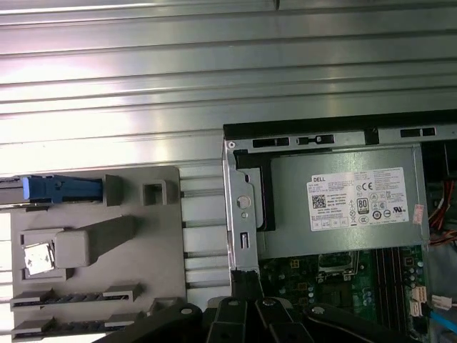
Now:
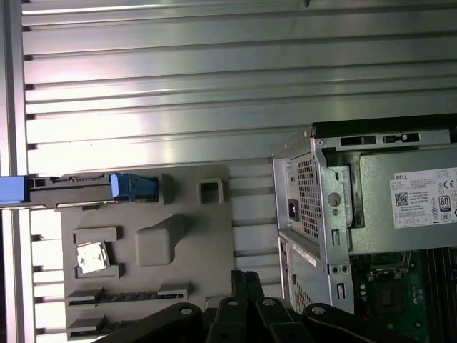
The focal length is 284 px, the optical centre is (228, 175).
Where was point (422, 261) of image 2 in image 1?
[372, 263]
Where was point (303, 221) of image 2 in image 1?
hidden
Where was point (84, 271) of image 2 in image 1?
[31, 273]
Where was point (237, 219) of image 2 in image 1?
[188, 220]
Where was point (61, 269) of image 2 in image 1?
[10, 271]
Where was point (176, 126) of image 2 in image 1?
[126, 127]
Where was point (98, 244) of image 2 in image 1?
[46, 245]
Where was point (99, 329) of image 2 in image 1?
[45, 330]
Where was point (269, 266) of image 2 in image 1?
[222, 268]
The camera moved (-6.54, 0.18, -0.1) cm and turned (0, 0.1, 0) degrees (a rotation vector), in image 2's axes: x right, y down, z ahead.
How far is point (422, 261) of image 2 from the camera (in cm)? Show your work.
Match in image 1: (372, 263)
Lens distortion: small
With the camera's turn undone = (372, 263) rotated by (0, -0.1, 0) degrees = (371, 263)
Disparity in x = 371 - 422 = -51 px
Pixels from centre = 371 - 228 = 143 px
Depth = (focal length * move right - pixels from centre * move ahead) / disparity = (284 * (-6.54) - 143 * (-0.1)) / (-51) = (-1857.36 - (-14.3)) / (-51) = -1843.06 / (-51) = 36.1 cm
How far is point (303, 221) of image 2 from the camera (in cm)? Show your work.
Match in image 1: hidden, so can't triangulate
Depth: about 29.9 cm
